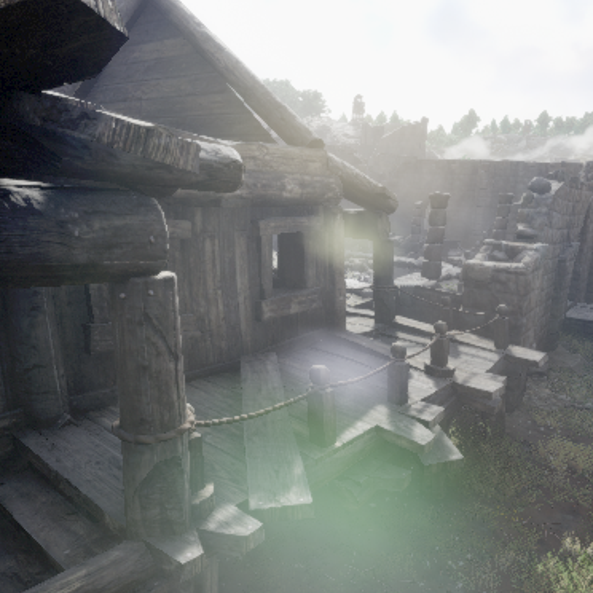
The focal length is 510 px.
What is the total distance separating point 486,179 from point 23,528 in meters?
39.4

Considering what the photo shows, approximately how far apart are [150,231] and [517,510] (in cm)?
686

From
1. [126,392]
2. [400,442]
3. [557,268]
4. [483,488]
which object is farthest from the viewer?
[557,268]

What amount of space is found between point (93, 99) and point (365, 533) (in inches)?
411

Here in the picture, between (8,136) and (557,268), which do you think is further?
(557,268)

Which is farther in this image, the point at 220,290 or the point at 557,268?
the point at 557,268

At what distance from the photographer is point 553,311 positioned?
1475cm

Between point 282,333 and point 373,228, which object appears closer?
point 282,333

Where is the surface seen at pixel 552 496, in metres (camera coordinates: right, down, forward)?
(4.06, 3.16, 7.67)

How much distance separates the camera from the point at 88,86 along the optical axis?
38.2 ft

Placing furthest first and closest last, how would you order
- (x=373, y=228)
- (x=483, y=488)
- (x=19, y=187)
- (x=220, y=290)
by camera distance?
(x=373, y=228)
(x=483, y=488)
(x=220, y=290)
(x=19, y=187)

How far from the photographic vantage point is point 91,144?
2790 millimetres

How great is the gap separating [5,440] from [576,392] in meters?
11.9

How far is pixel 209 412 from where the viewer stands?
18.5 feet

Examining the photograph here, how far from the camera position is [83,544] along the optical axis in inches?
154

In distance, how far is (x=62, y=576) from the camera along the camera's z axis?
10.6 feet

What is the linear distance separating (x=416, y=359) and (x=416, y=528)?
2.42m

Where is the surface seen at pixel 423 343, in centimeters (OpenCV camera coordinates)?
(239, 88, 929)

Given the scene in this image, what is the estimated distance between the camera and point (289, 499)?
13.3 ft

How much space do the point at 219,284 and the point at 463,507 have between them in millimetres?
4737

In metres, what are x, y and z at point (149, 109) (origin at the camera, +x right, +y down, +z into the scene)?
(-2.84, -3.69, 10.42)

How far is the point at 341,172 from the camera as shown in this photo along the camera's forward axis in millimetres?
8377

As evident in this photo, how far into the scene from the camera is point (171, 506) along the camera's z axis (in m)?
3.59
